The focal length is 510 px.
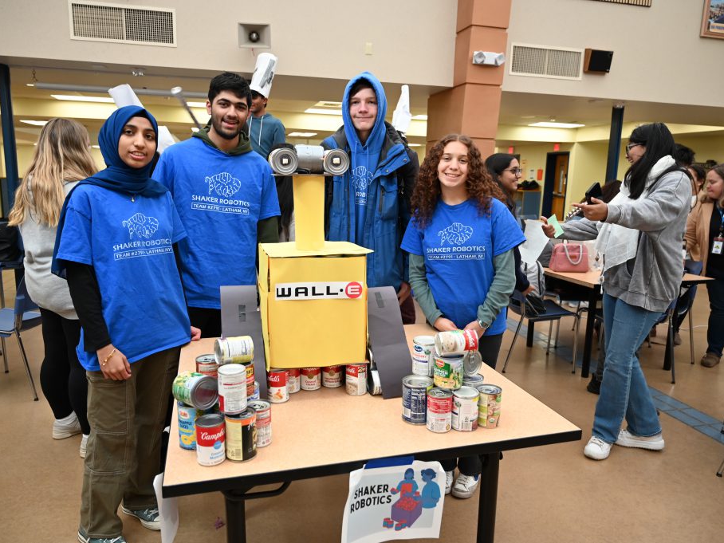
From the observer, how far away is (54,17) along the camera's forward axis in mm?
5186

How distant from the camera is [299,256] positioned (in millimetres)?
1403

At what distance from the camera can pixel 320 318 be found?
1.46m

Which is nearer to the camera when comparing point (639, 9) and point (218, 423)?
point (218, 423)

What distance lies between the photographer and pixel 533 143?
48.0 feet

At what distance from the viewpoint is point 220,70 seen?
5.68 meters

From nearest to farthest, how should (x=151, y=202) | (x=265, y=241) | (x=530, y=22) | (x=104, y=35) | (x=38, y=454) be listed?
(x=151, y=202) → (x=265, y=241) → (x=38, y=454) → (x=104, y=35) → (x=530, y=22)

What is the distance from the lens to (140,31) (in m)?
5.40

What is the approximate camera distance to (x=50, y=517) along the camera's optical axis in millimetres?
2043

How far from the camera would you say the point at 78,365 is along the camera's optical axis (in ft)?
7.48

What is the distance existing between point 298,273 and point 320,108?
31.7 ft

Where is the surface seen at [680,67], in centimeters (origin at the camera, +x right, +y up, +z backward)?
(434, 278, -694)

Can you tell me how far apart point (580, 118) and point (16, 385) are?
31.0 feet

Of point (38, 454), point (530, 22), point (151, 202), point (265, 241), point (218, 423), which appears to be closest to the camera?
point (218, 423)

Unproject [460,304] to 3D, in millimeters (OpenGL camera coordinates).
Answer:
(389, -129, -2002)

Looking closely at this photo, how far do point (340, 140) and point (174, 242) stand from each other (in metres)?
0.85

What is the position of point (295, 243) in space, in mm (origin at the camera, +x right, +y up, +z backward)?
(-207, 87, -1569)

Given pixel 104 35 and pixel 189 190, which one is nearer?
pixel 189 190

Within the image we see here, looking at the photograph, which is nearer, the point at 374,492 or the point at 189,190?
the point at 374,492

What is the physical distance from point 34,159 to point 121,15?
3.91 meters

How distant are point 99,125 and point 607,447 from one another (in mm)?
11822

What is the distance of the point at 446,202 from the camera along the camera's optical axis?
204 centimetres

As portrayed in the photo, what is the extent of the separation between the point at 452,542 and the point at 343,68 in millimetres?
5347
